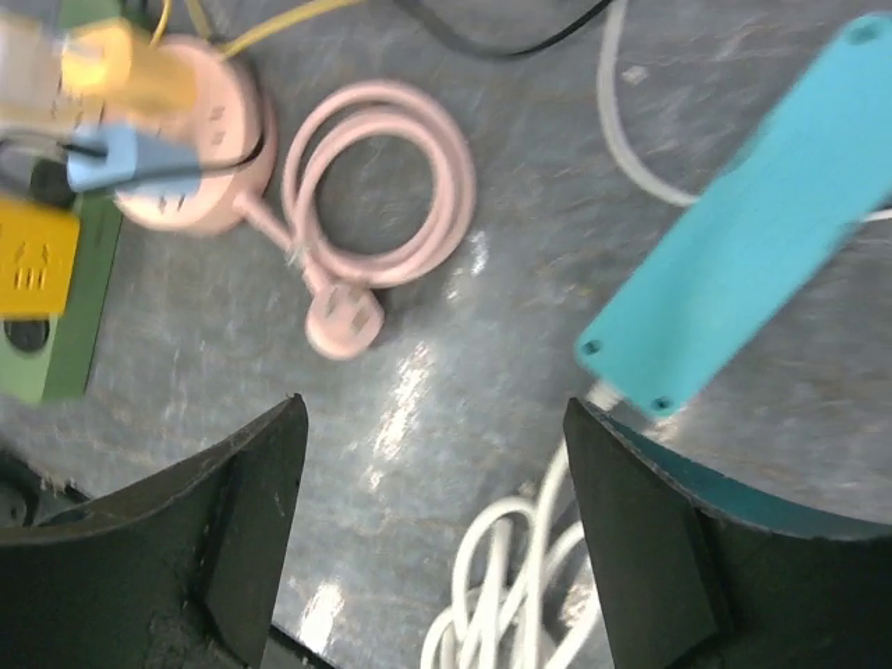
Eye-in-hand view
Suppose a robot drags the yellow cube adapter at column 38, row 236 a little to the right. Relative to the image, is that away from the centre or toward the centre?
toward the centre
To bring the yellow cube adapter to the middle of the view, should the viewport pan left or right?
left
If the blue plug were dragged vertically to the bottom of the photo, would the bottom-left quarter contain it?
yes
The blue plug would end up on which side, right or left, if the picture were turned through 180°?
right
